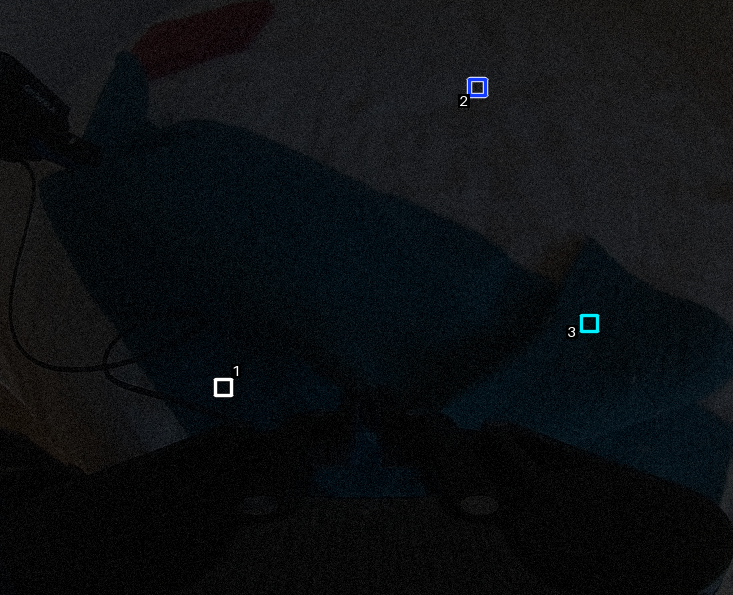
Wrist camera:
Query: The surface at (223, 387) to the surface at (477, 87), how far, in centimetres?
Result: roughly 43.9 cm
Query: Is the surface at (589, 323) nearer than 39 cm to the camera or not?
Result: yes
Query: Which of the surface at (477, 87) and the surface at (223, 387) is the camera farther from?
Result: the surface at (477, 87)
